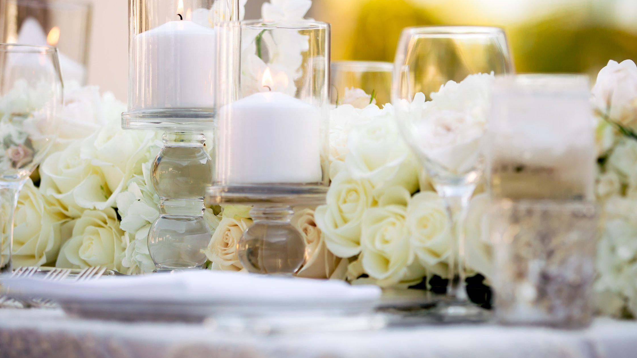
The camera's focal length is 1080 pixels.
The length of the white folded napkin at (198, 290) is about 23.9 cm.
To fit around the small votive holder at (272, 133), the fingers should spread 8.7 cm.
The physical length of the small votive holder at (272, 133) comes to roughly 19.2 cm.
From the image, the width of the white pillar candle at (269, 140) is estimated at 7.7 cm.
